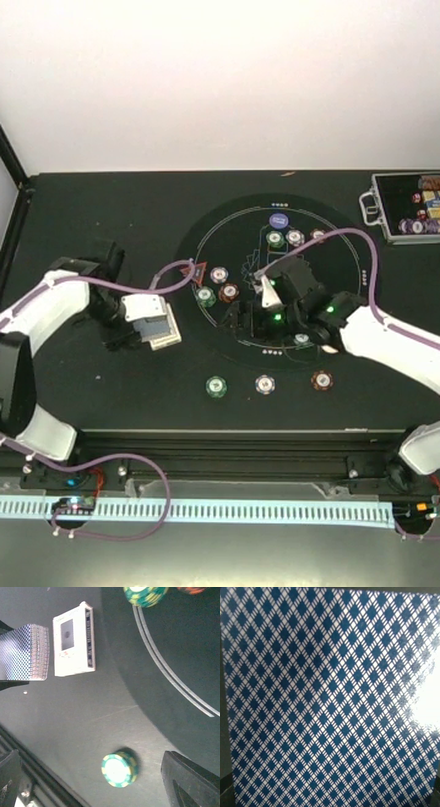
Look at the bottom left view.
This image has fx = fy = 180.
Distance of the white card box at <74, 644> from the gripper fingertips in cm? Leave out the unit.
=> 18.8
